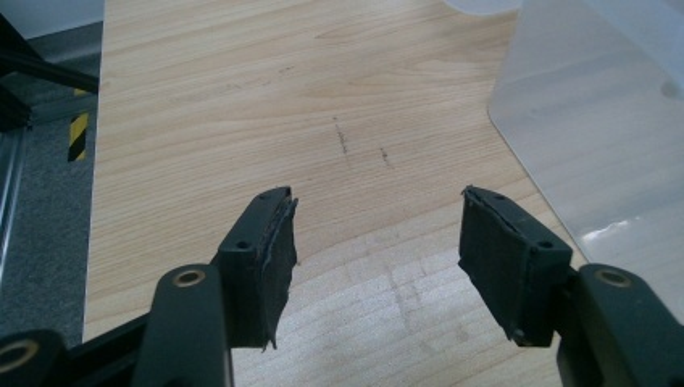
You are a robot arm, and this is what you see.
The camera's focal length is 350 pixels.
Q: Please report how much more distance separates the camera from the bare tabletop at 242,104 than from the surface at 613,102. Report lengths in centimetres.
A: About 10.6 cm.
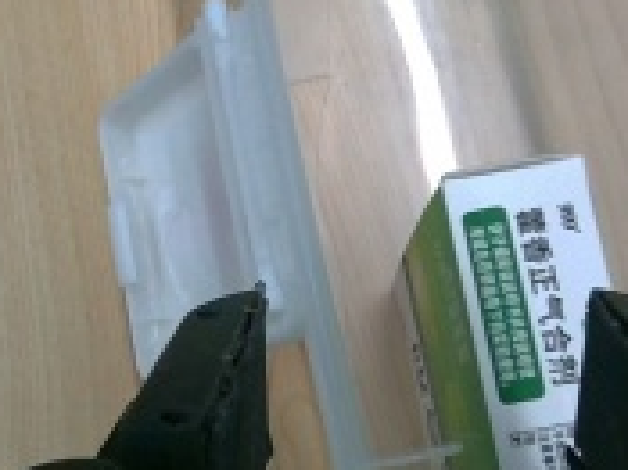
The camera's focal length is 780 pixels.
Q: Please report how much more distance separates the camera from the surface at 66,95 than from the carton at 525,464. Report lengths in centimetres.
A: About 12.2 cm.
